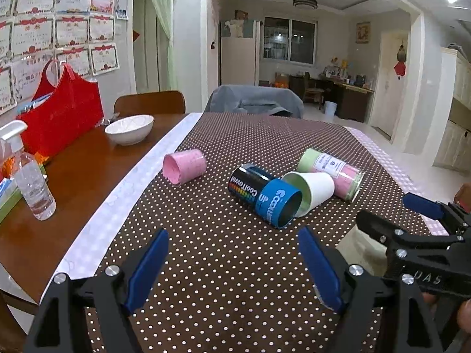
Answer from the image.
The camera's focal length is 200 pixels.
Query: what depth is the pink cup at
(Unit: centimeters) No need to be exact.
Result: approx. 36 cm
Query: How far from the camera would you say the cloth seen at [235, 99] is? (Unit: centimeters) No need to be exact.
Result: approx. 99 cm
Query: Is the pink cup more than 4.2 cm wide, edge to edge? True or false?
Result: true
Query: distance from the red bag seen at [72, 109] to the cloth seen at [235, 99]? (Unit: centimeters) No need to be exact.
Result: approx. 79 cm
